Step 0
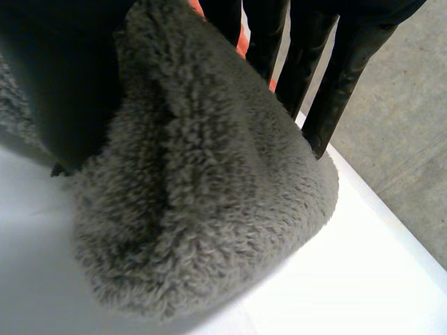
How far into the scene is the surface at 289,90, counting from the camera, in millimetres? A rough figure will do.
132
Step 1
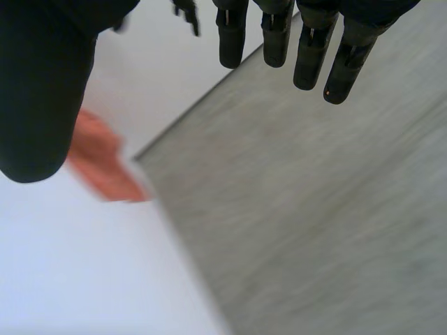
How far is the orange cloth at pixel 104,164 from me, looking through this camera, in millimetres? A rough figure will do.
628
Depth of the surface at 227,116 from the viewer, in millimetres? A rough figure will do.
901
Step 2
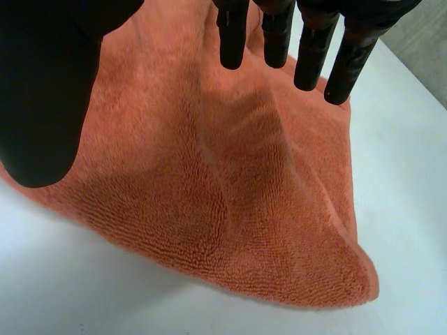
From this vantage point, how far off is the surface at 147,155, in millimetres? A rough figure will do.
193
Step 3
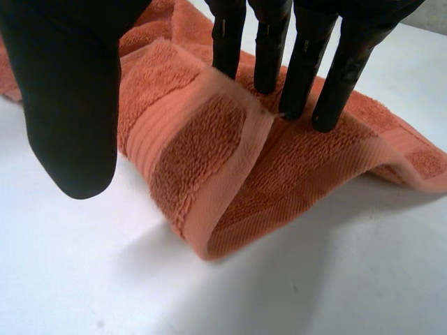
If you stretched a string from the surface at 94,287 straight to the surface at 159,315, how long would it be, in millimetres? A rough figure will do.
39
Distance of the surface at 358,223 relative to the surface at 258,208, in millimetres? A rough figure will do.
75
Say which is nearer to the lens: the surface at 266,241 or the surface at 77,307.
surface at 77,307
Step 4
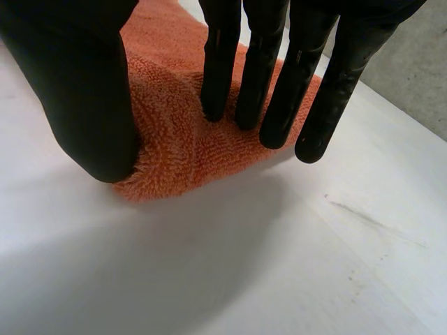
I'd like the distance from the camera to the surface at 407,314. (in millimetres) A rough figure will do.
139
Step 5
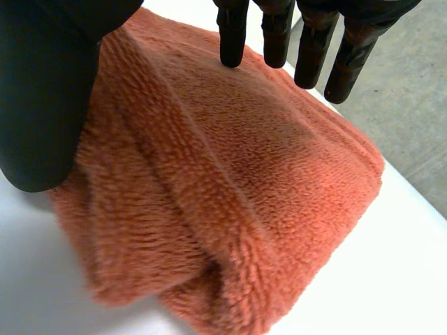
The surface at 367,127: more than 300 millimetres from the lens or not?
Yes
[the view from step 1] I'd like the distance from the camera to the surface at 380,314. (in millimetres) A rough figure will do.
504
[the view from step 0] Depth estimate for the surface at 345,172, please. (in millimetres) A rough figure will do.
520
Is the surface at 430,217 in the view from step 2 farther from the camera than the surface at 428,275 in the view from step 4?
Yes
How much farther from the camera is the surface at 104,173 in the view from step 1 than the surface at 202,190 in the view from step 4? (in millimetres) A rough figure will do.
464
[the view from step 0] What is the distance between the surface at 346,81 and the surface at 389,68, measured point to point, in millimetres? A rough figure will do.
609
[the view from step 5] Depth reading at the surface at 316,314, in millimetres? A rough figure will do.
139
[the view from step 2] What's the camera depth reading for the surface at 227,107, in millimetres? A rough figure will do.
252
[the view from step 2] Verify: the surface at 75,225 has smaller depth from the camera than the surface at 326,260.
Yes
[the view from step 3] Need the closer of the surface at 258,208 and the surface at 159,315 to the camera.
surface at 159,315
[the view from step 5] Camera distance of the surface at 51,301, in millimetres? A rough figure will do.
84
